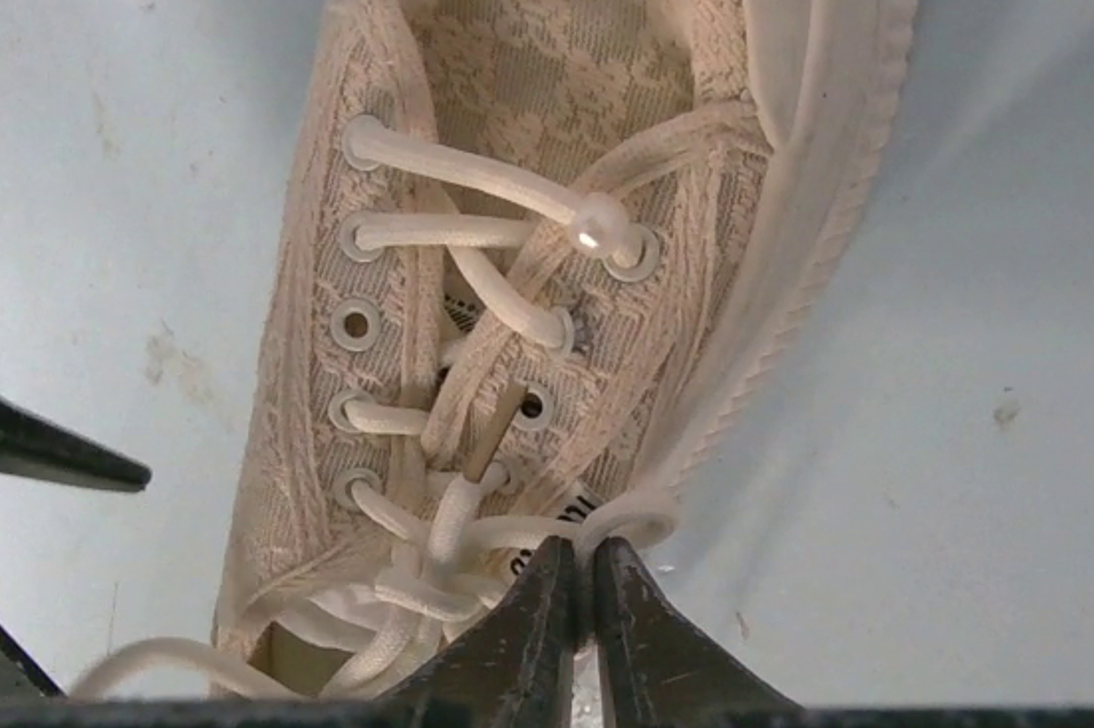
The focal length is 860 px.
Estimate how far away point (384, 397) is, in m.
0.15
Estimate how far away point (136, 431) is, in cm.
26.5
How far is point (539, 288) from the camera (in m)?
0.14
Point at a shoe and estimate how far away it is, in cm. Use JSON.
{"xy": [529, 330], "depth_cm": 13.9}
